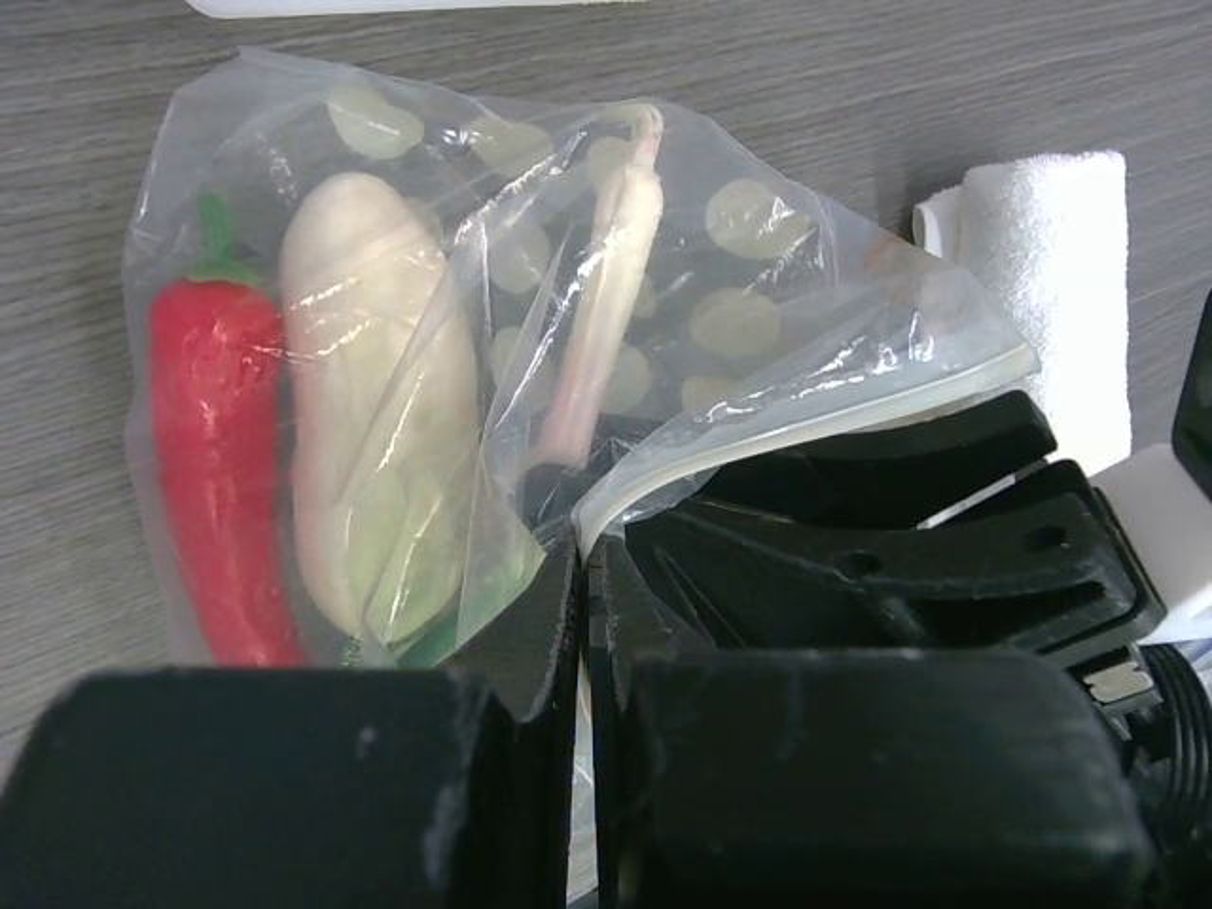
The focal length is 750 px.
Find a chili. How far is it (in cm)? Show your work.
Location: (218, 474)
Opposite edges: (154, 437), (277, 429)
Span in the image = √((277 - 154)² + (437 - 429)²) = 123 px
Actual span ≈ 3.2 cm
Distance from the camera = focal length · actual span / span in the image = 750 · 3.2 / 123 = 19.5 cm
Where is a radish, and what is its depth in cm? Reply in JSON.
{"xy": [379, 436], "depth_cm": 20.2}
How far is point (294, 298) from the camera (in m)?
0.200
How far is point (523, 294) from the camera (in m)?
0.217
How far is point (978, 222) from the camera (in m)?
0.300
